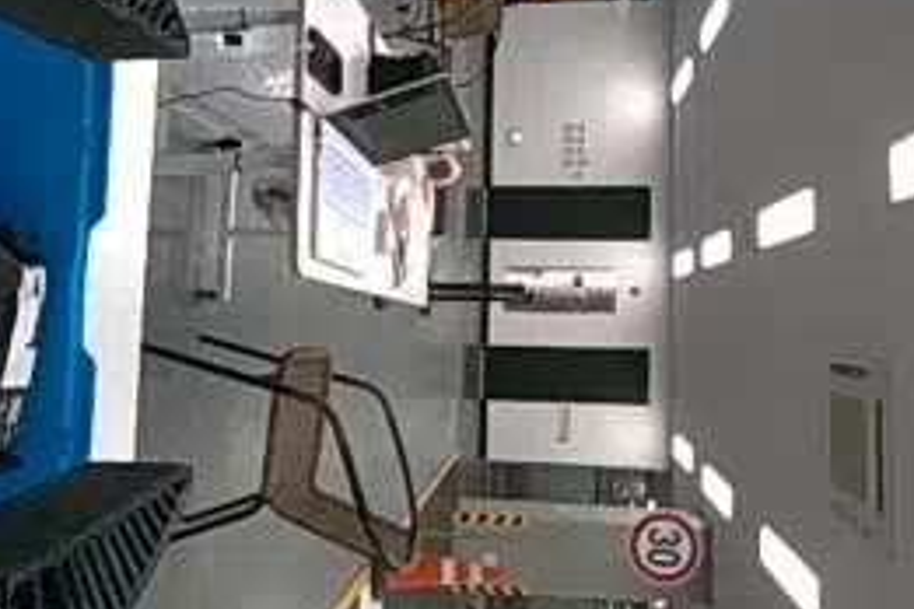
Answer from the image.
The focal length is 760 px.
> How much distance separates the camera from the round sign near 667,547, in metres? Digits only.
4.655
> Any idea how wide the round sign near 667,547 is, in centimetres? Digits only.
44.7
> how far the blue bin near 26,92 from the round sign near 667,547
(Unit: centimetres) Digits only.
484.5
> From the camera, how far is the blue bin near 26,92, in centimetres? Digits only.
46.2
